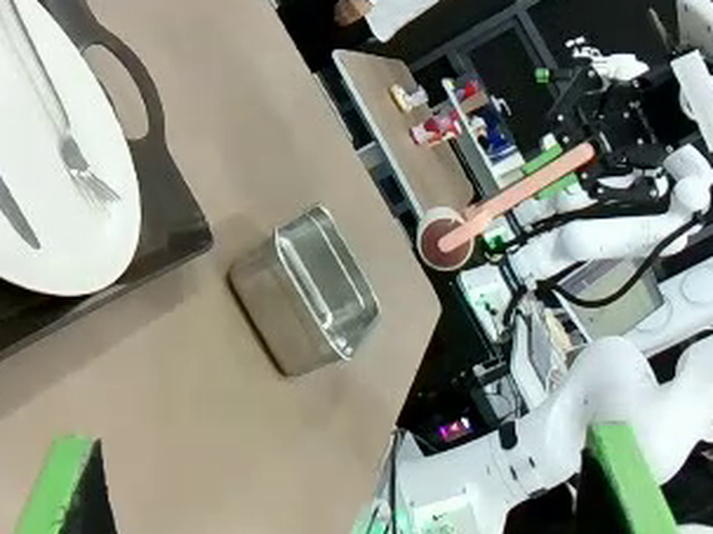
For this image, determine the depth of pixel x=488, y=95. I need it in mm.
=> 4987 mm, roughly.
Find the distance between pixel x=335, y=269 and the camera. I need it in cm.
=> Looks like 83.5 cm.
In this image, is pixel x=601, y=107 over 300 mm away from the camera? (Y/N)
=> Y
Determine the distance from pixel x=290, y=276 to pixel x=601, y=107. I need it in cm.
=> roughly 30.1 cm
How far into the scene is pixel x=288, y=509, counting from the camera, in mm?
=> Around 603 mm.
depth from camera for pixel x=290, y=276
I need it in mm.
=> Around 661 mm.
